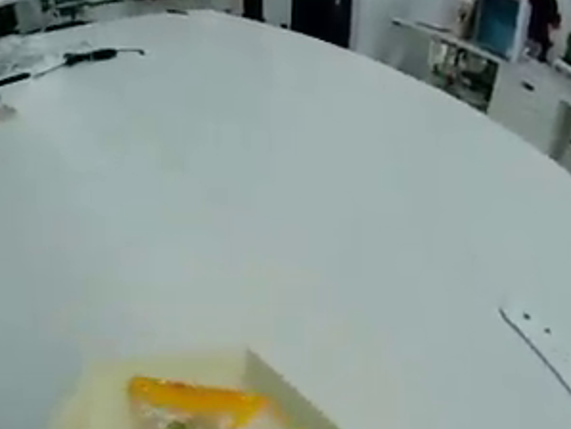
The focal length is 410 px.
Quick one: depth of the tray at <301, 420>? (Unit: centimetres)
24.1
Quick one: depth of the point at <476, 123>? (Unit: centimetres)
83.8
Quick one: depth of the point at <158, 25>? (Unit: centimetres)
127.0
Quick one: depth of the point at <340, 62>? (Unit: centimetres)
103.8
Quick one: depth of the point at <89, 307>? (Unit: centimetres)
30.7
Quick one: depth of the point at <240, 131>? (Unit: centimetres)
60.9
